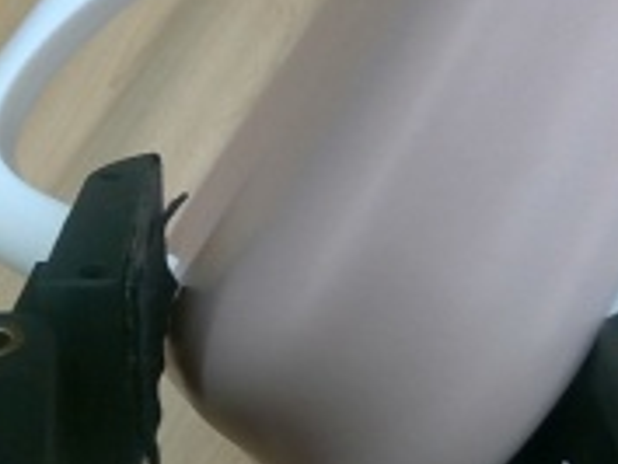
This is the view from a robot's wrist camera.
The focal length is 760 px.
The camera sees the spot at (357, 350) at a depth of 82 mm.
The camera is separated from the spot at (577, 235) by 82 mm.
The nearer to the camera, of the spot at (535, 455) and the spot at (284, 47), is the spot at (535, 455).
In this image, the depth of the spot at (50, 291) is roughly 81 mm.
